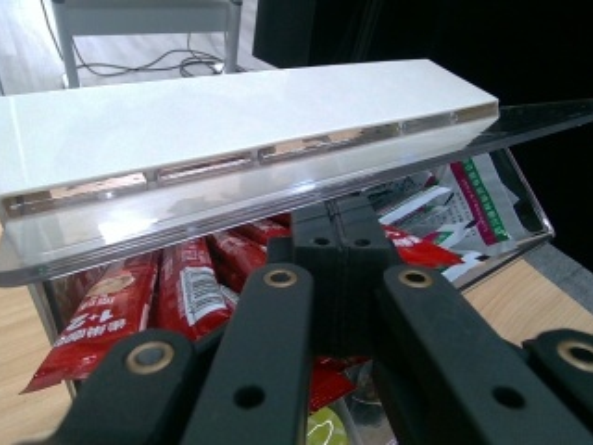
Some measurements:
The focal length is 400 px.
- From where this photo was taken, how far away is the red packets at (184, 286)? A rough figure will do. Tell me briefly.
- The distance from the camera to the red packets at (184, 286) is 0.13 meters.
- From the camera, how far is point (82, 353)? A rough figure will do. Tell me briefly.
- The range from the camera to point (82, 353) is 0.10 meters.
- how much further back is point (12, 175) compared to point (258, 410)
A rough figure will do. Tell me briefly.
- Taking point (258, 410) as the reference, point (12, 175) is farther away by 0.08 meters.
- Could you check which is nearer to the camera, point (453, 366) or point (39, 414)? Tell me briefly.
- Checking point (453, 366) against point (39, 414), the one with less depth is point (453, 366).
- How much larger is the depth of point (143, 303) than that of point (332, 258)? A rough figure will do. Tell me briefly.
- Subtracting the depth of point (332, 258) from that of point (143, 303) gives 0.04 meters.
